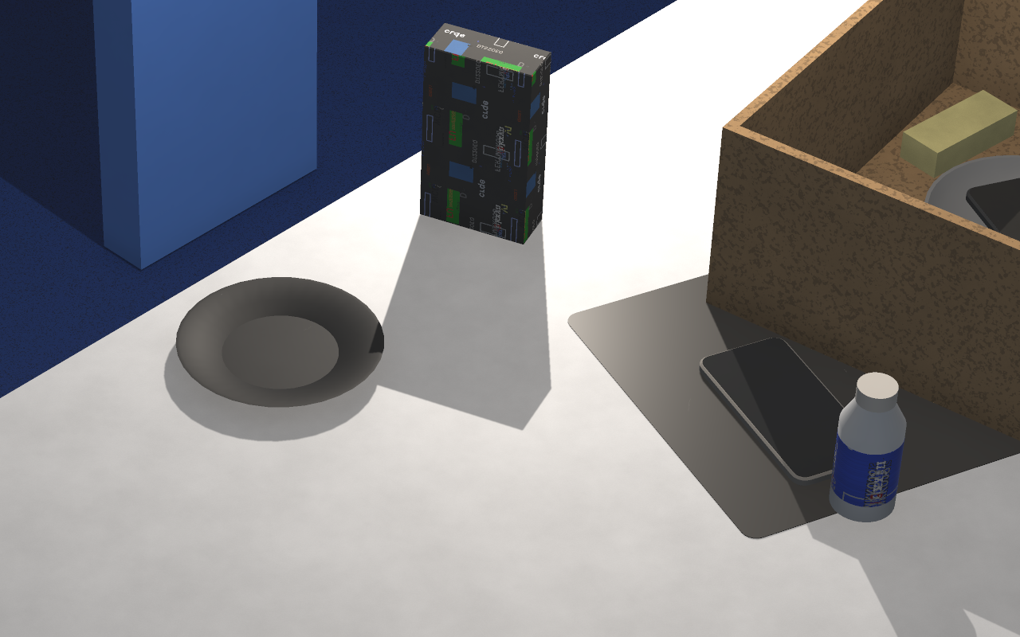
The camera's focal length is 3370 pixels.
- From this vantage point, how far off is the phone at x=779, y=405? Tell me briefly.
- Roughly 2.56 m.
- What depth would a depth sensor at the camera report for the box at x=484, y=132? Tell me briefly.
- Maybe 2.67 m.
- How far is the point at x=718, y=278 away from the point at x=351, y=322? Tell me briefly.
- ~0.29 m
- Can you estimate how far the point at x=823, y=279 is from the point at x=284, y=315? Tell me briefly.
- 0.42 m
